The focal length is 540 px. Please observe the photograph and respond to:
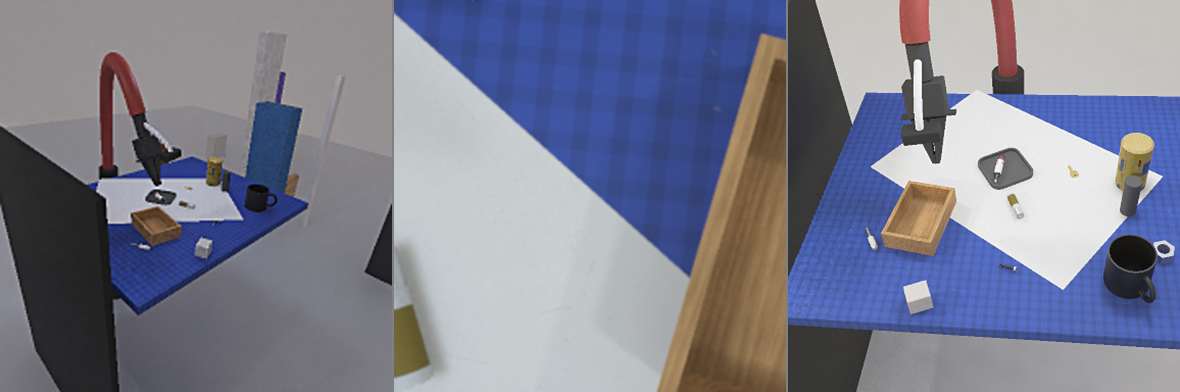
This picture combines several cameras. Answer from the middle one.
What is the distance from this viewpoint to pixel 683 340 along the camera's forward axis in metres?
0.207

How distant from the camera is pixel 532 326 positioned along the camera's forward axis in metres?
0.268

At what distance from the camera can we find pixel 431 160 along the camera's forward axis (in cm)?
28.2

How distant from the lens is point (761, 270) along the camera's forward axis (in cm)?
23.6

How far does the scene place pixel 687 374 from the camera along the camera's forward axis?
0.786 ft
